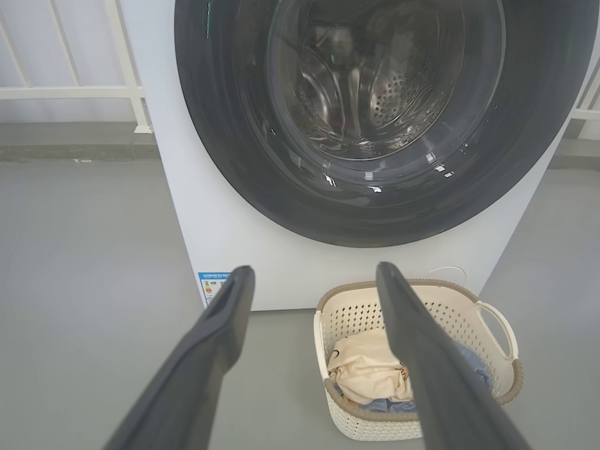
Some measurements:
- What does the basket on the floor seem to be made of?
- The basket seems to be made of plastic.
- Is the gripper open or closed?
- Open
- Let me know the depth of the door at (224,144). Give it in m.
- Looking through the camera, the door at (224,144) is about 0.375 m away.
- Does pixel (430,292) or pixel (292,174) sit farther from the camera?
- Looking at pixel (430,292) and pixel (292,174), the one further back is pixel (430,292).
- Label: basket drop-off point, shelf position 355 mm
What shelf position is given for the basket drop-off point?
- The shelf position given for the basket drop-off point is 355 mm.
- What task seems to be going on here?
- Doing laundry
